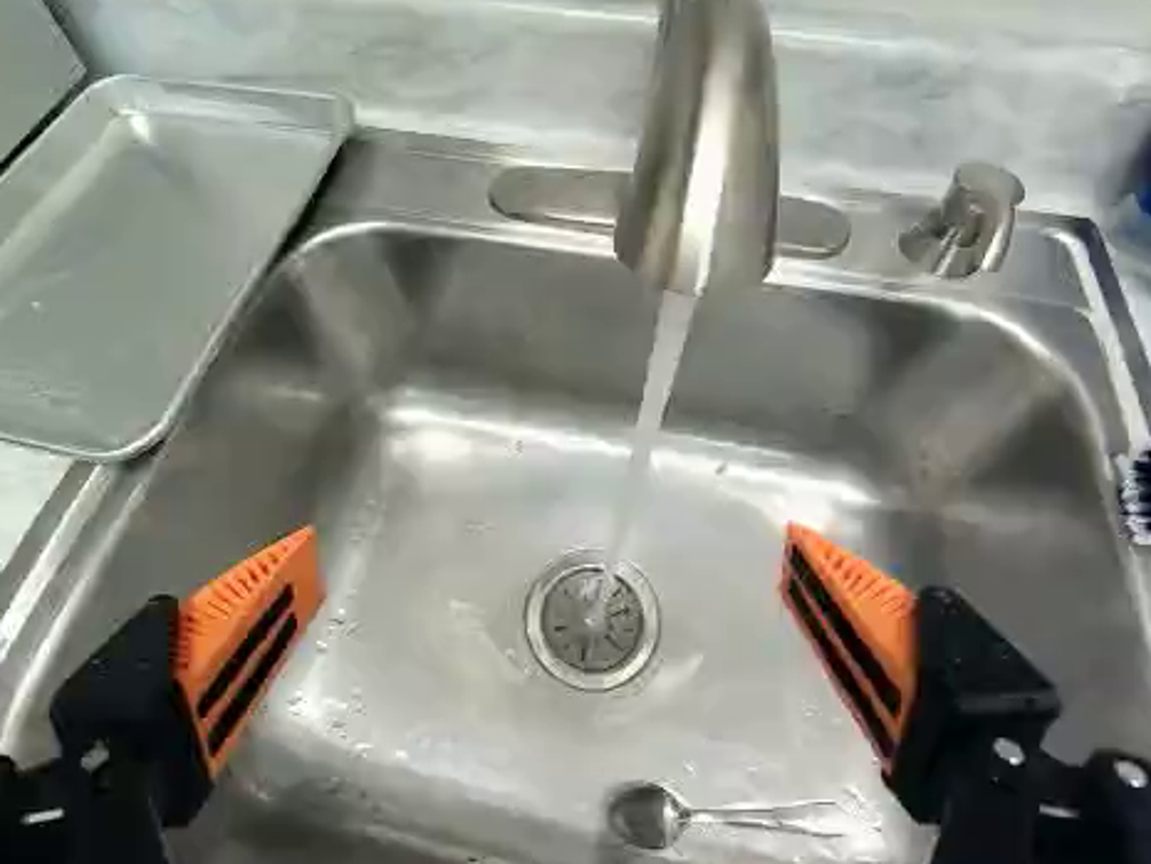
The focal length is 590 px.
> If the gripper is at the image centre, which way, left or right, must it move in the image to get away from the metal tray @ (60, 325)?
right
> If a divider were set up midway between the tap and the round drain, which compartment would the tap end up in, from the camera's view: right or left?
right
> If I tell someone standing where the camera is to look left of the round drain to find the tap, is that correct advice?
no
